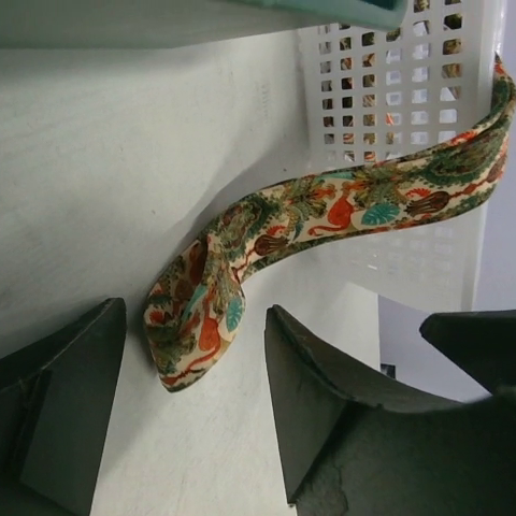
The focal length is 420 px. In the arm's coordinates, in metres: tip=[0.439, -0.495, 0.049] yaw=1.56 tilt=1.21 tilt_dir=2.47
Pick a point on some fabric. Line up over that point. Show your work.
Fabric: pixel (438, 183)
Where the gripper would land: (169, 308)
Offset right in the picture ≈ 0.091 m
Offset up in the picture ≈ 0.051 m
Picture right, in the arm's axes = (cos(yaw), sin(yaw)) = (cos(1.56), sin(1.56)) = (0.011, 1.000)
Picture up, in the arm's axes = (-sin(yaw), cos(yaw)) = (-1.000, 0.011)
Move = offset right · picture right + offset up · picture up = 0.091 · (0.011, 1.000) + 0.051 · (-1.000, 0.011) = (-0.050, 0.092) m
Target = tip + move = (0.439, -0.495) + (-0.050, 0.092) = (0.389, -0.403) m
Length of the move = √((-0.050)² + 0.092²) = 0.105 m
Lined up to begin with (within 0.02 m)? 0.105 ≥ 0.02, so no
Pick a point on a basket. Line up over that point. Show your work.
Basket: pixel (389, 94)
Where the gripper would land: (169, 308)
Offset right in the picture ≈ 0.148 m
Offset up in the picture ≈ 0.112 m
Picture right, in the arm's axes = (cos(yaw), sin(yaw)) = (cos(1.56), sin(1.56)) = (0.011, 1.000)
Picture up, in the arm's axes = (-sin(yaw), cos(yaw)) = (-1.000, 0.011)
Move = offset right · picture right + offset up · picture up = 0.148 · (0.011, 1.000) + 0.112 · (-1.000, 0.011) = (-0.110, 0.149) m
Target = tip + move = (0.439, -0.495) + (-0.110, 0.149) = (0.329, -0.346) m
Length of the move = √((-0.110)² + 0.149²) = 0.185 m
Lined up to begin with (within 0.02 m)? 0.185 ≥ 0.02, so no
